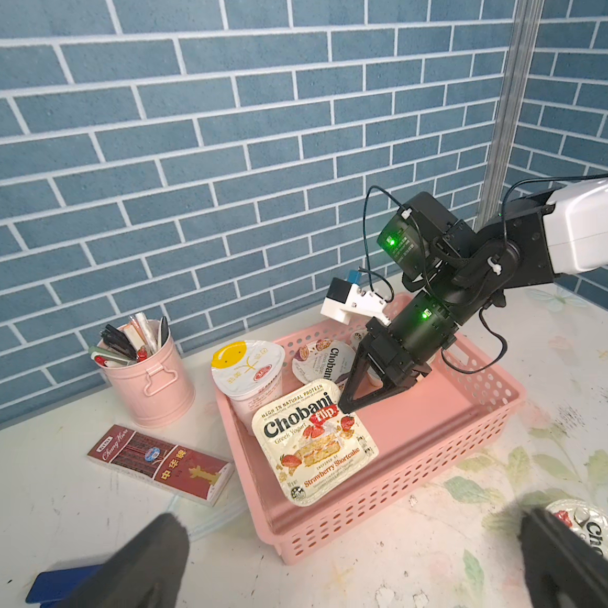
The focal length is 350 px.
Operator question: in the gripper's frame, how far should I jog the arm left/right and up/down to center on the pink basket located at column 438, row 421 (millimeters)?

It's 121 mm to the right and 257 mm down in the gripper's frame.

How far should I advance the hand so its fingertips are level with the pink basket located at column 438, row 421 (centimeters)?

Roughly 31.4 cm ahead of the tips.

